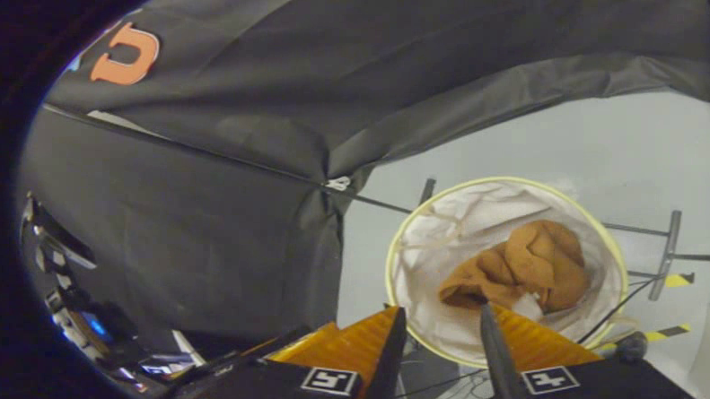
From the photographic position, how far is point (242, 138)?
0.956m

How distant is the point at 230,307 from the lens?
1.344m

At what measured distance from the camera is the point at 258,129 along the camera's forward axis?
963mm

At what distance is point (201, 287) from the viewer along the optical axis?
47.45 inches

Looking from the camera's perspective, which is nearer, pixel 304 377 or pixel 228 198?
pixel 304 377

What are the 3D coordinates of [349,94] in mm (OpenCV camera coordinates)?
(-36, -408, 961)

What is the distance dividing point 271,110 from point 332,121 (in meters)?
0.241

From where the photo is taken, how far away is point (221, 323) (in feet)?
4.322

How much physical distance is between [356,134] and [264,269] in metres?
0.868

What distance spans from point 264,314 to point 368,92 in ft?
4.330

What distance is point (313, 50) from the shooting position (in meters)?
0.763

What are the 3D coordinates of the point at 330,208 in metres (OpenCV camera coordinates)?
(-0.108, 0.041, 1.315)

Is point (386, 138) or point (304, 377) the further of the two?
point (386, 138)

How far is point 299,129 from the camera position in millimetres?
1052

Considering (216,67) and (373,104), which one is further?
(373,104)

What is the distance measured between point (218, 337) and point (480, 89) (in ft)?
5.715

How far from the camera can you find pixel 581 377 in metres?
0.052
